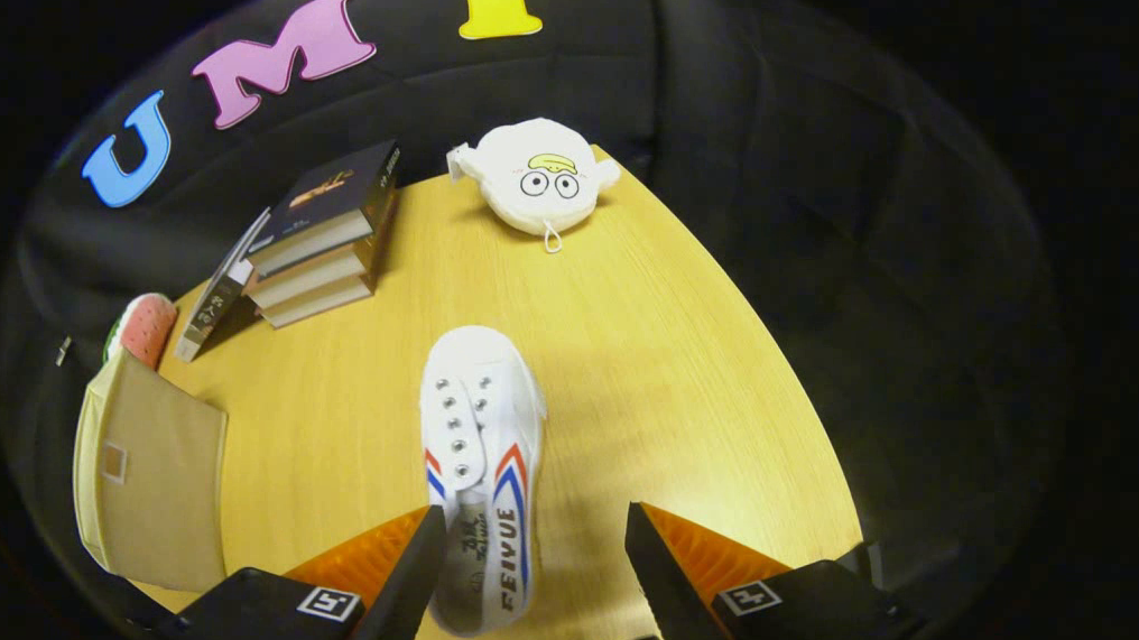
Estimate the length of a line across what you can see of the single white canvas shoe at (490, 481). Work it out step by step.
Physical span ≈ 6.6 cm
Opposite edges: (426, 481), (534, 481)
Span in pixels = 534 - 426 = 108 px
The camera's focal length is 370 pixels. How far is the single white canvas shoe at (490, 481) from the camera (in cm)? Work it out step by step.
Depth = focal length × physical span / span in pixels = 370 × 6.6 / 108 = 22.6 cm
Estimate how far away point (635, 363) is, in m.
0.29
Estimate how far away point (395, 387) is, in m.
0.32
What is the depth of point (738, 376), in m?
0.27
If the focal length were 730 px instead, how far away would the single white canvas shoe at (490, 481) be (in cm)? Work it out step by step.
Depth = focal length × physical span / span in pixels = 730 × 6.6 / 108 = 44.6 cm
